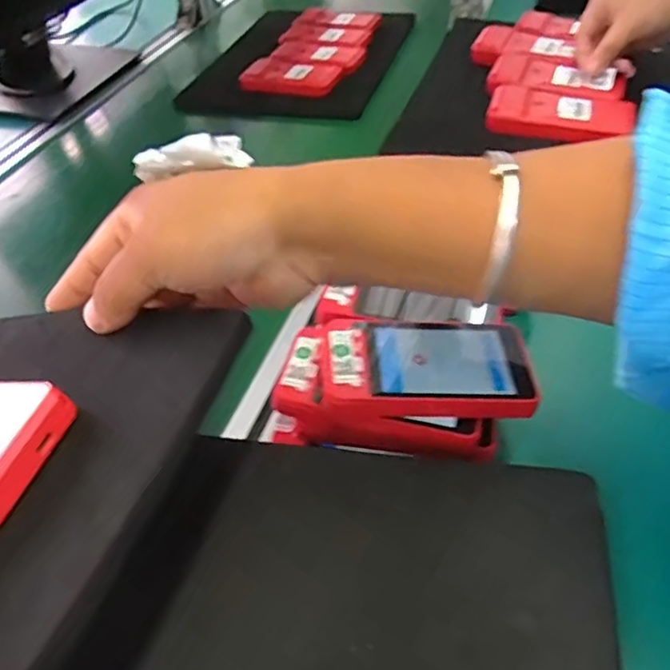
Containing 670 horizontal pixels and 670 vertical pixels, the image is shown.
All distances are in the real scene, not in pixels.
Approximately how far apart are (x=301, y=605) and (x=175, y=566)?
2.40 inches

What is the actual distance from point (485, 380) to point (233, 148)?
0.606 ft

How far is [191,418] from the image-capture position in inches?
9.55

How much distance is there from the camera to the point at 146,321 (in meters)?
0.284

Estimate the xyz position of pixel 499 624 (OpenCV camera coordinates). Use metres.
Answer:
(0.074, 0.129, 0.279)

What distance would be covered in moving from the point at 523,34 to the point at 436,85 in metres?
0.145

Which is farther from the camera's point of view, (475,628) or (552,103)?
(552,103)

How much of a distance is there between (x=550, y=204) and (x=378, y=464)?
154 millimetres

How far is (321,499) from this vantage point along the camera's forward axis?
0.314 meters

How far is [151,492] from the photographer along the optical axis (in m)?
0.223

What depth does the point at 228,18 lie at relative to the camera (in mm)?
1116

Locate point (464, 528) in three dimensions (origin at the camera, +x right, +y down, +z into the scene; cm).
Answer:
(6.2, 9.3, 29.9)

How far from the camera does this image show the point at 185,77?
42.95 inches

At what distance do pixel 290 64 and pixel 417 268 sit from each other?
0.654m

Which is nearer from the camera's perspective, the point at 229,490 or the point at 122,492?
the point at 122,492

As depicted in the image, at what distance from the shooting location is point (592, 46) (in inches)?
23.11

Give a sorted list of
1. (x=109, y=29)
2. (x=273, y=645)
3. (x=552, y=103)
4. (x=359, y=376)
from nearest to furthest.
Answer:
(x=273, y=645)
(x=359, y=376)
(x=552, y=103)
(x=109, y=29)

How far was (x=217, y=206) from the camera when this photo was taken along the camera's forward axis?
0.815 feet

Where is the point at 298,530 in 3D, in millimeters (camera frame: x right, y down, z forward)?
(-18, 96, 307)

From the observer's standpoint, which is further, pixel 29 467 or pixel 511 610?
pixel 511 610

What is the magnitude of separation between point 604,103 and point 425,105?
158mm

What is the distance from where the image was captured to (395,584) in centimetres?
29.1

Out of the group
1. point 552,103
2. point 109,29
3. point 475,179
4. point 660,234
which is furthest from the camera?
point 109,29
